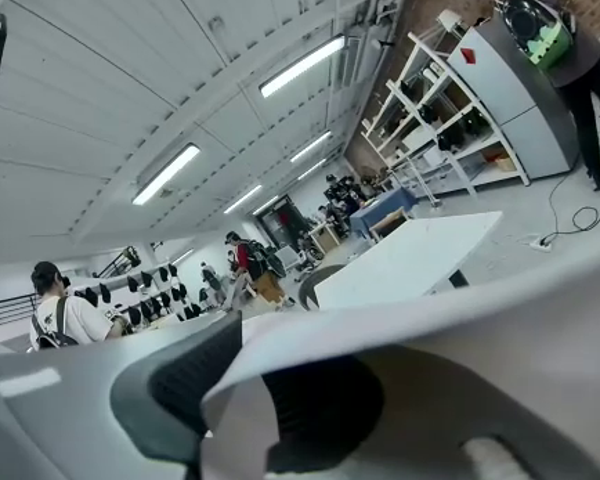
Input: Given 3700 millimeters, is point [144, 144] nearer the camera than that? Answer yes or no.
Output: yes
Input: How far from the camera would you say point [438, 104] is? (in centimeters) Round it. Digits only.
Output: 237
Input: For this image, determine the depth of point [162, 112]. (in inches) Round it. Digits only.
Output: 63
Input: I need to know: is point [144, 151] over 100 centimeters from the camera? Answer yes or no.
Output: yes
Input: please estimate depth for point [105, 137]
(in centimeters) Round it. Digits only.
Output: 133
